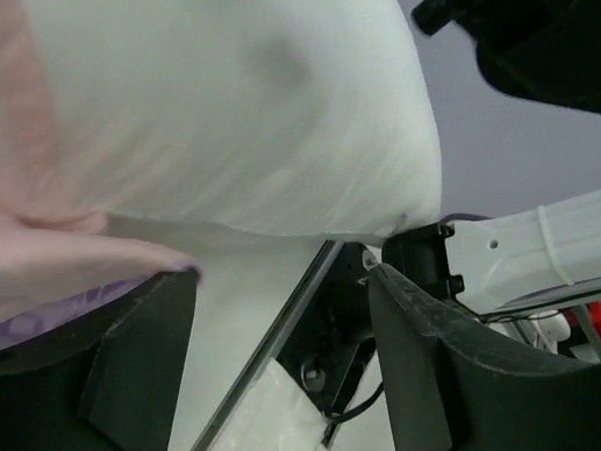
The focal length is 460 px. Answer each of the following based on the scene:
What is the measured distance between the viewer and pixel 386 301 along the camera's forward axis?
12.7 cm

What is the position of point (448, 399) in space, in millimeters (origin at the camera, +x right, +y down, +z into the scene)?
(25, 29, 76)

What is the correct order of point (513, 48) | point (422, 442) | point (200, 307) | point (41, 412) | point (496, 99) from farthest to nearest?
point (496, 99) → point (200, 307) → point (513, 48) → point (422, 442) → point (41, 412)

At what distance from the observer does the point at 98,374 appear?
0.263 ft

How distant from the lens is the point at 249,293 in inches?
15.44

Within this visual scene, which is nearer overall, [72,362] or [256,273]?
[72,362]

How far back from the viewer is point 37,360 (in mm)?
72

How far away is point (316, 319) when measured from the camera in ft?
1.446

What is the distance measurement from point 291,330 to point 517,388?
369 mm

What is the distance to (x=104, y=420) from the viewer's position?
3.25 inches

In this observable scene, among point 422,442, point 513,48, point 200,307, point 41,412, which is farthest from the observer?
point 200,307

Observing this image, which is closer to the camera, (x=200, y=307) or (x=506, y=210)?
(x=200, y=307)

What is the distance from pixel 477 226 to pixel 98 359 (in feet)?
1.076

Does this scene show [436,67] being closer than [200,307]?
No

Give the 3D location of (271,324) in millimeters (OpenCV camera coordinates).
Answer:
(-25, 87, 398)

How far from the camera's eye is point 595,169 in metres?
0.570

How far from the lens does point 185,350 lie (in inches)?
5.48

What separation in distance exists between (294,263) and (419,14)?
339 millimetres

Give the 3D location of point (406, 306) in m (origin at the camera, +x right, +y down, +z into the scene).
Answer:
(0.024, 0.019, 0.105)

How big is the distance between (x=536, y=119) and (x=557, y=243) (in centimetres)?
32.4

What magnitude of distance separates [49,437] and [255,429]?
0.307 m

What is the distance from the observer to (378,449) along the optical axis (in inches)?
17.44

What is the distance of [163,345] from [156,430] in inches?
0.80
